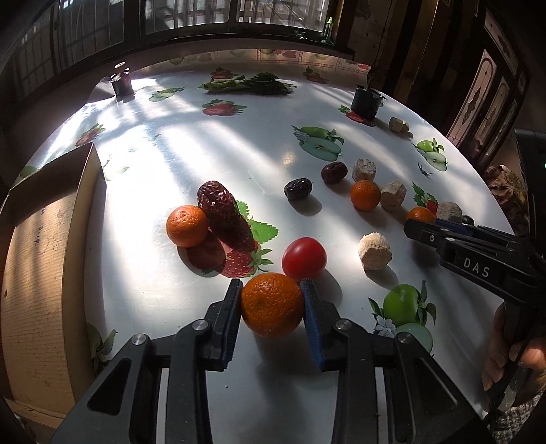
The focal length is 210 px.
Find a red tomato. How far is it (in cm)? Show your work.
Location: (304, 258)
Edge pixels: (282, 263), (326, 253)
Apparent span = √((326 - 282)² + (263 - 253)²) = 45 px
Real span ≈ 3.1 cm
Depth = focal length × real span / apparent span = 210 × 3.1 / 45 = 14.5 cm
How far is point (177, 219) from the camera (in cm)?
14.0
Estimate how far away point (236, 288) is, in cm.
10.7
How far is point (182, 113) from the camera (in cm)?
28.5
